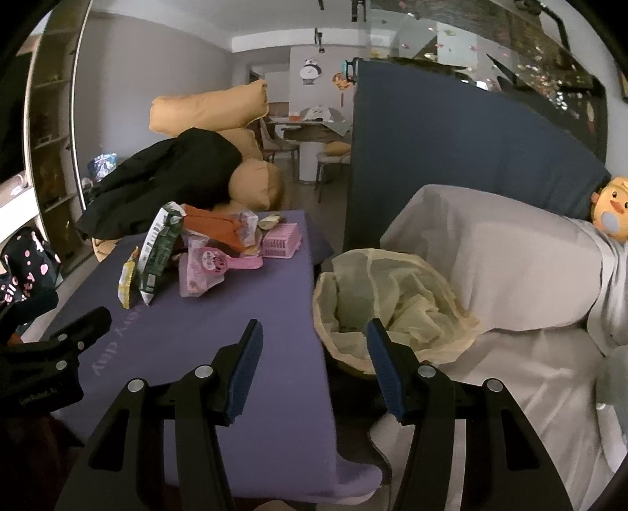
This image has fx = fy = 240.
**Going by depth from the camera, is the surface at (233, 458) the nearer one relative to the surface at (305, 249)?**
yes

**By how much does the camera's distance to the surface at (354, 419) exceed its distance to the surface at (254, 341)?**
approx. 29.7 cm

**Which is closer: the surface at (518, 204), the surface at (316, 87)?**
the surface at (518, 204)

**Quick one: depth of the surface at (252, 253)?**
approx. 41.3 cm

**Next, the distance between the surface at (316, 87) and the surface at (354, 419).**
approx. 461.1 cm

